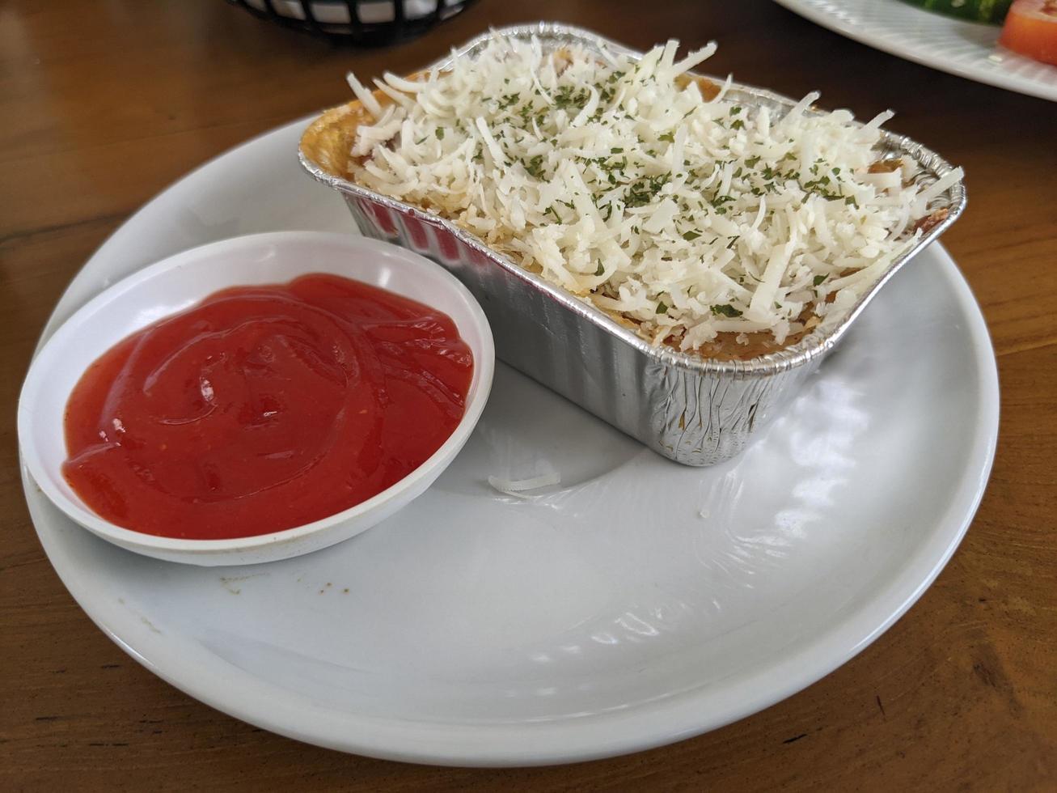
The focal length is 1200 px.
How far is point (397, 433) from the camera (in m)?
0.240
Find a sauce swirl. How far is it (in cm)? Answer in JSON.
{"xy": [264, 407], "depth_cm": 24.1}
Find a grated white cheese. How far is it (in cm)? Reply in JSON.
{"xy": [644, 185], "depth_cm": 26.8}
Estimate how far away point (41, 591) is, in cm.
24.5
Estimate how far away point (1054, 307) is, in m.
0.291
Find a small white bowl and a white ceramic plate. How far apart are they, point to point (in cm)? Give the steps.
Small white bowl: at (183, 295), depth ≈ 27.6 cm
White ceramic plate: at (567, 559), depth ≈ 24.2 cm
Gap across the image ≈ 10.4 cm
Depth gap = 27.6 - 24.2 = 3.4 cm
Straight-line distance = √(gap across the image² + depth gap²) = √(10.4² + 3.4²) = 10.9 cm
